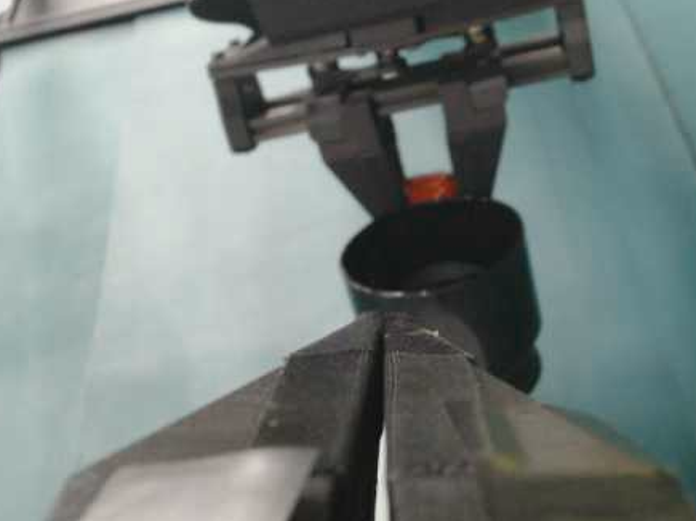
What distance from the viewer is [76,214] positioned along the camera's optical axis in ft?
2.10

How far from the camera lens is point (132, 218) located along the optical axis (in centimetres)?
62.3

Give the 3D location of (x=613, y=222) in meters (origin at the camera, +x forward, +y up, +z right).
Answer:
(0.515, 0.020, 0.138)

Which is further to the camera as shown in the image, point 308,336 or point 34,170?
point 34,170

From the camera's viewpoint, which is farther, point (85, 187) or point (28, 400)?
point (85, 187)

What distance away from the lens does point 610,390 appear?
0.43m

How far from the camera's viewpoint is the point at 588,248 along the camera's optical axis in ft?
1.66

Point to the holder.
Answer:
(437, 274)

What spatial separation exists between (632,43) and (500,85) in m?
0.28

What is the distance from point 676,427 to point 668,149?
0.20 metres

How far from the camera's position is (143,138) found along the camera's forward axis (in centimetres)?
68.8

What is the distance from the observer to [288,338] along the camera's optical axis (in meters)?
0.51

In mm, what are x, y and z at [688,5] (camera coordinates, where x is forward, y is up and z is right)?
(651, 168, 222)

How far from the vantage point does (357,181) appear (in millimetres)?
421

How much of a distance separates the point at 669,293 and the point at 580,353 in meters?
0.06

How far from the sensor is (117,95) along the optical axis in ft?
2.43

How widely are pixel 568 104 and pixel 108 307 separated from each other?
29.3 cm

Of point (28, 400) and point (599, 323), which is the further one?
point (28, 400)
